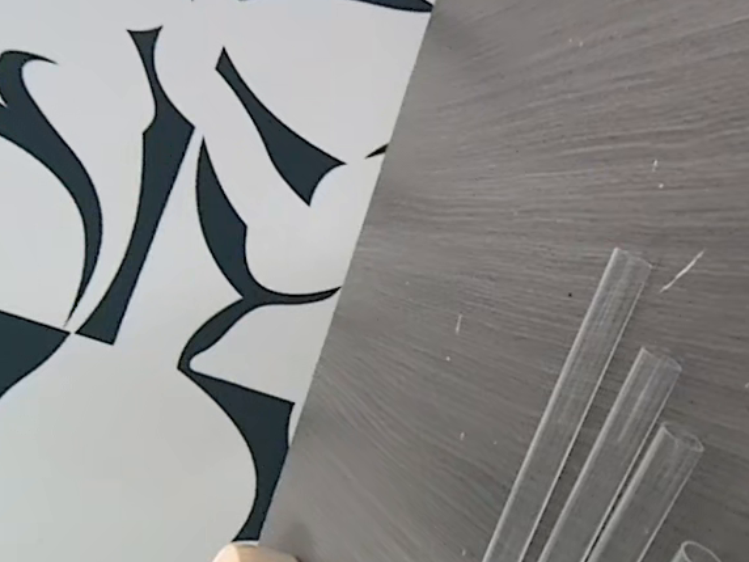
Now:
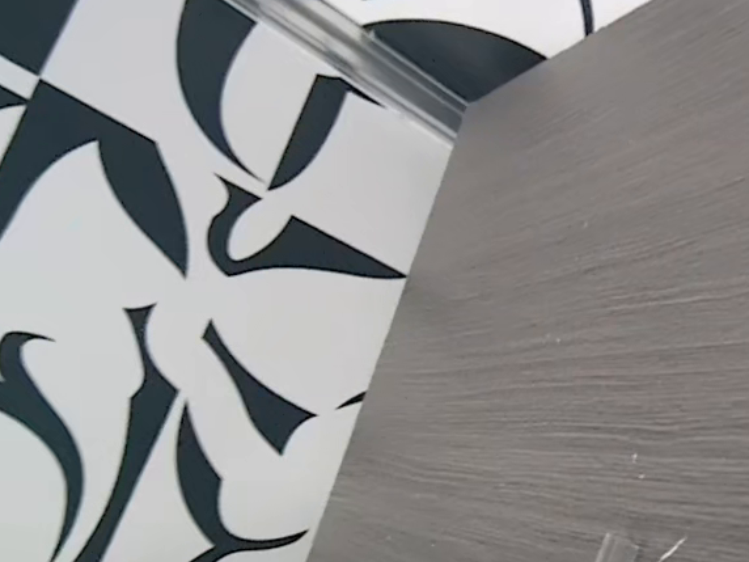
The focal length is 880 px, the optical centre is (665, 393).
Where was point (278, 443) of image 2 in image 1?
[304, 191]
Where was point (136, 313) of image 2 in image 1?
[142, 37]
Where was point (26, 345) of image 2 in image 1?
[27, 66]
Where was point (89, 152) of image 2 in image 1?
out of view
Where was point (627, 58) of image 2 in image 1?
out of view
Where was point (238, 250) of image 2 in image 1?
out of view
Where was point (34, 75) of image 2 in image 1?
out of view
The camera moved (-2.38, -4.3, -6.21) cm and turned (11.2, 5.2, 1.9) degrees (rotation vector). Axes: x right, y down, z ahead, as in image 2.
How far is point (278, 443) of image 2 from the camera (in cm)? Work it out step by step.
In image 1: (304, 191)
Lens distortion: small, but non-square pixels can throw off triangulation
Depth by eye ~ 74.3 cm
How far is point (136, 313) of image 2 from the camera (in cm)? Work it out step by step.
In image 1: (142, 37)
Lens distortion: small, but non-square pixels can throw off triangulation
Depth by eye ~ 68.3 cm
